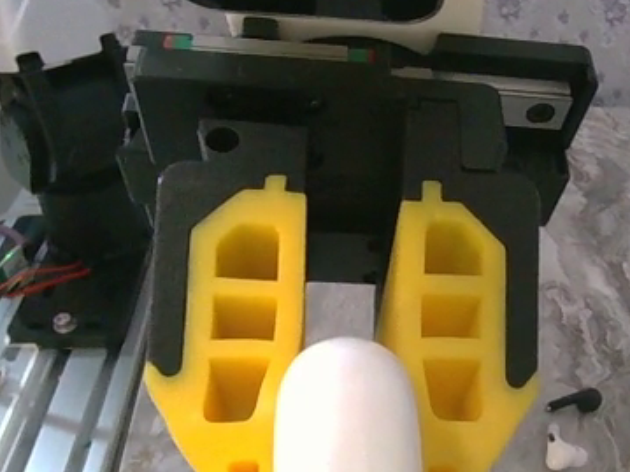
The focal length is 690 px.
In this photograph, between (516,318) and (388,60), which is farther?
(388,60)

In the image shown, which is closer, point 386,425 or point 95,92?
point 386,425

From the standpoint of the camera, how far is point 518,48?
0.15m

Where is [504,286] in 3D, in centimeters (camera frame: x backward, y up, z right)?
(-12.7, -1.0, 3.6)

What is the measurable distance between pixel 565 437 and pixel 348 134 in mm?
292

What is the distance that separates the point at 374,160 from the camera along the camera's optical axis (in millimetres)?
149

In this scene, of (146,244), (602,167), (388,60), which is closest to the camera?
(388,60)

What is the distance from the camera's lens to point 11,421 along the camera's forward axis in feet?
1.29

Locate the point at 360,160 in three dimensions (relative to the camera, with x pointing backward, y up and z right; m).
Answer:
(-0.149, 0.016, 0.010)

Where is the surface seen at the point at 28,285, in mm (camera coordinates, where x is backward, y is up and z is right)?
(-463, -33, -182)

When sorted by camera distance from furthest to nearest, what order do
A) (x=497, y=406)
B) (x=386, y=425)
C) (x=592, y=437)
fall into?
(x=592, y=437)
(x=497, y=406)
(x=386, y=425)

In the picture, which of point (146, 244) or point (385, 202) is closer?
point (385, 202)

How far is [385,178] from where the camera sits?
5.96 inches

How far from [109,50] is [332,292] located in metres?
0.20

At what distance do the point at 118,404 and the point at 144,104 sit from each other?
0.965ft

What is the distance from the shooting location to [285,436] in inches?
3.60

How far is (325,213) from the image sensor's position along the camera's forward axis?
0.16 m

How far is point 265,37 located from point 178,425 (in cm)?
8.1

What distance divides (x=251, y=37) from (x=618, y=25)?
692 millimetres

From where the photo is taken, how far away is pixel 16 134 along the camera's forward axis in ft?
1.38

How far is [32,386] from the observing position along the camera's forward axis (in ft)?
1.36

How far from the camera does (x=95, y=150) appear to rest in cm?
44.0

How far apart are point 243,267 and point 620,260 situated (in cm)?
44.0
